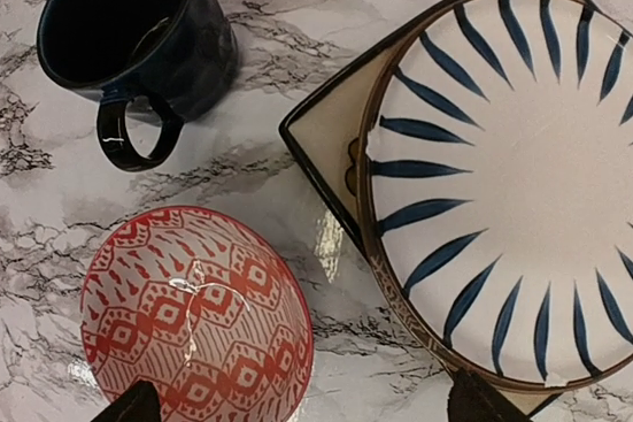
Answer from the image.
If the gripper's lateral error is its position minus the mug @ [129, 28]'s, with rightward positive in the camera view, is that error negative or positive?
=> Positive
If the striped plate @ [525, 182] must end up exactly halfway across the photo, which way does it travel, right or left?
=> Left
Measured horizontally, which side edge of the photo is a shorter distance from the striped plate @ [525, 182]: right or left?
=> Right
